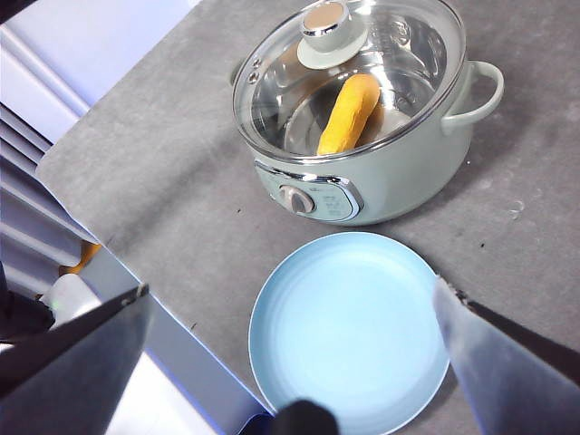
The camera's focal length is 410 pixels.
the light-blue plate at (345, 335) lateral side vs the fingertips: right
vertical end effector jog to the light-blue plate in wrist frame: down: 7.3 in
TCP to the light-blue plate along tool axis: 8.7 in
